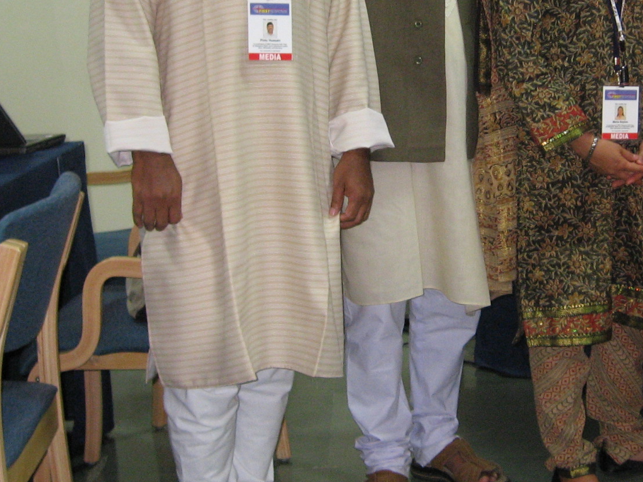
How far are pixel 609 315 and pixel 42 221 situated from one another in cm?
116

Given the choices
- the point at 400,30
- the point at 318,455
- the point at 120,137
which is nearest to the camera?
the point at 120,137

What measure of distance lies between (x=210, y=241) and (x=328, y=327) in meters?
0.28

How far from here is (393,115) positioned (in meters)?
1.94

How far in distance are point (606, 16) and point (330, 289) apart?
32.6 inches

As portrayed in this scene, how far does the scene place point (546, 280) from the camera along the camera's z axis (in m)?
1.94

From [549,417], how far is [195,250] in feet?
2.92

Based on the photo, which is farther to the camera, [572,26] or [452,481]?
[452,481]

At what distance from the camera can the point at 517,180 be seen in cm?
195

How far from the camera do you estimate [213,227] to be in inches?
67.7

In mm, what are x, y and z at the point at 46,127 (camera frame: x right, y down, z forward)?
(-1372, -584, 4820)

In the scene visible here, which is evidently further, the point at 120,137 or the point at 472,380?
the point at 472,380

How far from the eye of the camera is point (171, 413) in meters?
1.84

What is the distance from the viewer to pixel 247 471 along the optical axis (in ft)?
6.38

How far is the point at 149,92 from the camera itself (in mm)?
1664

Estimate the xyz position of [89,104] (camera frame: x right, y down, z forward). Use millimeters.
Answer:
(-1151, -697, 4763)

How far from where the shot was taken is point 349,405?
2.24 meters

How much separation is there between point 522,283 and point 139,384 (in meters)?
1.68

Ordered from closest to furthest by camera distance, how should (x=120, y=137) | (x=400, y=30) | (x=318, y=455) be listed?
(x=120, y=137), (x=400, y=30), (x=318, y=455)

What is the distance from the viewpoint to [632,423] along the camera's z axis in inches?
87.2

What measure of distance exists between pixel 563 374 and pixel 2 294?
3.80 feet

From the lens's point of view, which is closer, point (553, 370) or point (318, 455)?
point (553, 370)

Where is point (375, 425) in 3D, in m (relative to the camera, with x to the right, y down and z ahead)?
(0.13, 0.42, 2.17)
